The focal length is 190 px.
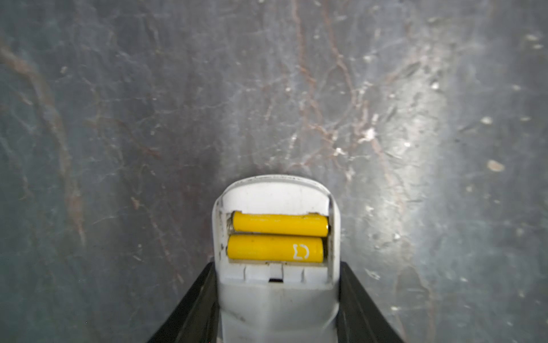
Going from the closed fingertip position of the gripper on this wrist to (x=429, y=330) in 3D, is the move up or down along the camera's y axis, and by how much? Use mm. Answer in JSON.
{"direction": "down", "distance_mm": 28}

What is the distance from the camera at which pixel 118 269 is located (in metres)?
0.11

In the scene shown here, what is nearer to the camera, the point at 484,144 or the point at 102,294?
the point at 484,144

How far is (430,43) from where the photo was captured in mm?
80

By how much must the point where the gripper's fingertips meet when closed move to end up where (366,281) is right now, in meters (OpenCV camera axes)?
(0.046, 0.004, 0.004)

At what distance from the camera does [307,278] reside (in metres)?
0.08

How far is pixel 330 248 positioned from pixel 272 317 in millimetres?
38

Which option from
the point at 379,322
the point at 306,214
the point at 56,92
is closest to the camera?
the point at 379,322

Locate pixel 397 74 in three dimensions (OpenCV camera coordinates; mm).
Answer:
(52, -37, 83)

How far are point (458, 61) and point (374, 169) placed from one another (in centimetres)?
5.3

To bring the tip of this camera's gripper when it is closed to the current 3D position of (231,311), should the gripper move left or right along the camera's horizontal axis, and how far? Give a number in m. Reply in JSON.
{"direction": "left", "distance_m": 0.020}

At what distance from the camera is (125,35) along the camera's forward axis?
94 millimetres

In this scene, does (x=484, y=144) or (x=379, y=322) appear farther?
(x=484, y=144)

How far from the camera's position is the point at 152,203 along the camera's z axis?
0.10 m

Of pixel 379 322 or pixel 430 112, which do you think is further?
pixel 430 112

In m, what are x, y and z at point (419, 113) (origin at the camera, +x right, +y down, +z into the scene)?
(0.062, -0.021, 0.084)

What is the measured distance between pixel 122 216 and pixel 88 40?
8.7 cm

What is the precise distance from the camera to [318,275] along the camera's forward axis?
0.08m

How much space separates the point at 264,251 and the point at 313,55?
8.4cm

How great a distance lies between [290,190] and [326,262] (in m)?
0.03

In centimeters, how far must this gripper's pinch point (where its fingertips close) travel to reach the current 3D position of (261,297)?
1.2

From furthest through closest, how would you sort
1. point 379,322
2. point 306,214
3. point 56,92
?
1. point 56,92
2. point 306,214
3. point 379,322

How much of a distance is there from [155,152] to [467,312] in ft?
0.57

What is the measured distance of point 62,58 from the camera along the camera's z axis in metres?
0.10

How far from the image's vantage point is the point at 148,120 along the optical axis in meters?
0.10

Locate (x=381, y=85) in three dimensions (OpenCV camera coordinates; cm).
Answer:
(4.6, -3.3, 8.4)

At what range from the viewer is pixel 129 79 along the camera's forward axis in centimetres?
9.6
